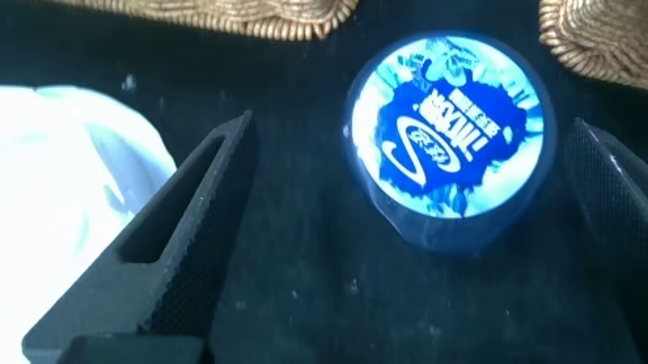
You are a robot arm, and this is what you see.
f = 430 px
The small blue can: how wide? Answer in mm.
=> 43 millimeters.
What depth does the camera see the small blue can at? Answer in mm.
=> 87 millimeters.
